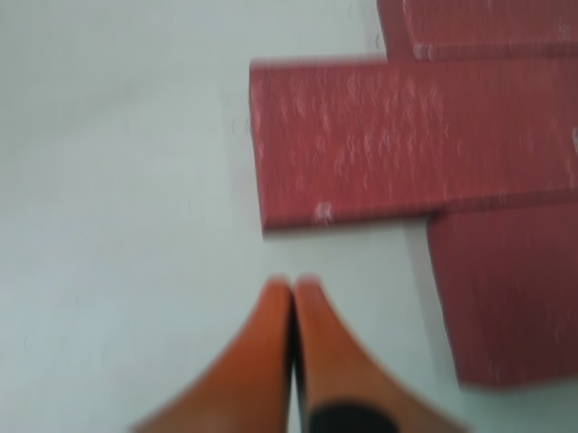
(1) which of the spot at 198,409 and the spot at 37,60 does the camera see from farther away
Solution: The farther one is the spot at 37,60.
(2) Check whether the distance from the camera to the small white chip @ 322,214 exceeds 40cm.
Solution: No
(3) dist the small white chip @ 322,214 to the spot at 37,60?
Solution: About 26.4cm.
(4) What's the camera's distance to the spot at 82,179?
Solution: Around 33.6cm.
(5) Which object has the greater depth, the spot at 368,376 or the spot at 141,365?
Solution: The more distant is the spot at 141,365.
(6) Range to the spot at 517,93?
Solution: Depth: 34.3cm.
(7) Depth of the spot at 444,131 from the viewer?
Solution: Roughly 32.5cm.
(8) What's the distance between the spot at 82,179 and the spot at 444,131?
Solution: It comes to 27.1cm.
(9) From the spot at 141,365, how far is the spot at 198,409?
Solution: The distance is about 26.7cm.
